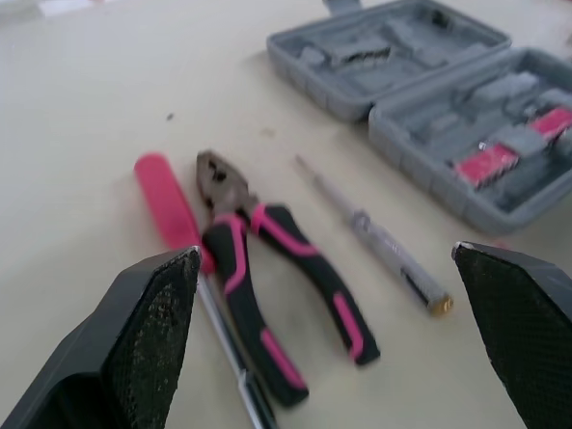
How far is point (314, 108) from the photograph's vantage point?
0.32 m

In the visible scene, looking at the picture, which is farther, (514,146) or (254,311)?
(514,146)

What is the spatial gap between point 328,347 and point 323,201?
0.318 feet

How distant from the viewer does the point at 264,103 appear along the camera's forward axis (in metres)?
0.32

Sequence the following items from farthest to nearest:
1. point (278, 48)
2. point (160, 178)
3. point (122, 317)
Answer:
point (278, 48), point (160, 178), point (122, 317)

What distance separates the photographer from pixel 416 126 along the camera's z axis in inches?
11.41

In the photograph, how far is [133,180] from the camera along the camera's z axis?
10.15 inches

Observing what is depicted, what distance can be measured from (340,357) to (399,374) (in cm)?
2.9

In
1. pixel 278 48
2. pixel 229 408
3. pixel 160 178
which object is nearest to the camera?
pixel 229 408

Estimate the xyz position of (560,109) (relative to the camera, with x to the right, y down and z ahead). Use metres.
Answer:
(0.214, -0.082, 0.287)

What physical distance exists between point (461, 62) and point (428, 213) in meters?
0.17

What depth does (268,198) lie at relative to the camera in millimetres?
252

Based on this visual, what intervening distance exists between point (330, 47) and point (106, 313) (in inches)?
13.96

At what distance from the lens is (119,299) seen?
0.223 feet

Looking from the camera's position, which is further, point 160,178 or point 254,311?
point 160,178

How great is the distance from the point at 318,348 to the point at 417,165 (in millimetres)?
136

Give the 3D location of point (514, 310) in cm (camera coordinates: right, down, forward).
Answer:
(4.6, 1.9, 7.4)

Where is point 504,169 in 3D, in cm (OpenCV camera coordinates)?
(14.9, -3.1, 25.2)

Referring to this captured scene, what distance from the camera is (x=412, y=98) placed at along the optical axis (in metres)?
0.29

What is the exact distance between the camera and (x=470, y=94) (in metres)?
0.32

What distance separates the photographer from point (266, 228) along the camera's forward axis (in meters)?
0.21

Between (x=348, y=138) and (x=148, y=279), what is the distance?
24.3 centimetres

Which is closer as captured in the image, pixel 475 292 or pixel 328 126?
pixel 475 292
